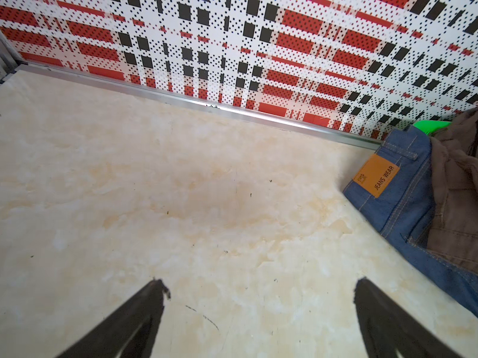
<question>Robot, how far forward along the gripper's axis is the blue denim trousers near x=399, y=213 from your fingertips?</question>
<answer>Roughly 21.4 centimeters.</answer>
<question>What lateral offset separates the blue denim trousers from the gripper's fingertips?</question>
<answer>Around 23.7 centimeters right.</answer>
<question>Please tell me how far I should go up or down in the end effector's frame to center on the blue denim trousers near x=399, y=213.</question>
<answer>The gripper should go 11.6 centimeters down.</answer>
